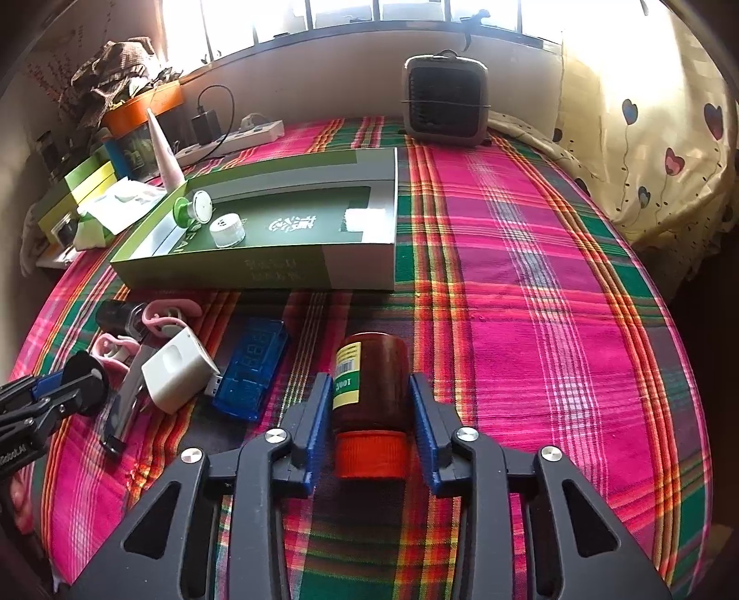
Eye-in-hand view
Checking the surface at x=472, y=179 against the surface at x=455, y=451, the one with less depth is the surface at x=455, y=451.
Measured from the camera, the surface at x=296, y=210 is twenty-four centimetres away.
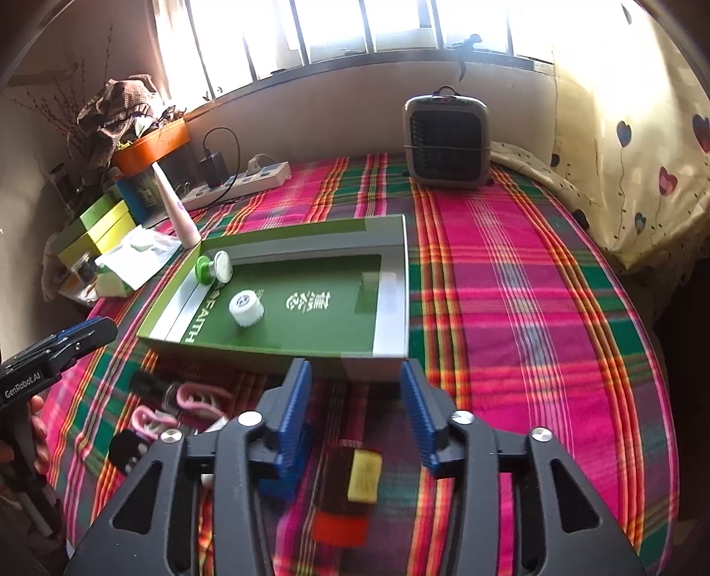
Checking the surface at x=491, y=382 against the surface at x=276, y=142, the one with less depth is the surface at x=491, y=382.
Measured from the camera, the surface at x=412, y=184 is thirty-seven centimetres away.
